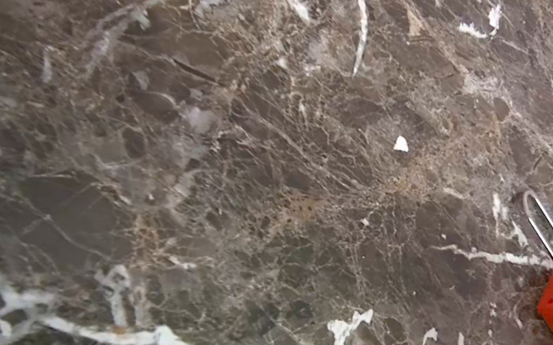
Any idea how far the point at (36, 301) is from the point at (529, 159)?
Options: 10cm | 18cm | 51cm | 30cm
30cm
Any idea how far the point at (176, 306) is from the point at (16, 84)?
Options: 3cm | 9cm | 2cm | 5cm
9cm
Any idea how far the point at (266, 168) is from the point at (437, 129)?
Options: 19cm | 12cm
12cm
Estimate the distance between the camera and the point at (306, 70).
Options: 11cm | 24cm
24cm
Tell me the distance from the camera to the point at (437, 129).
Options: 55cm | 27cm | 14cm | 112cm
27cm
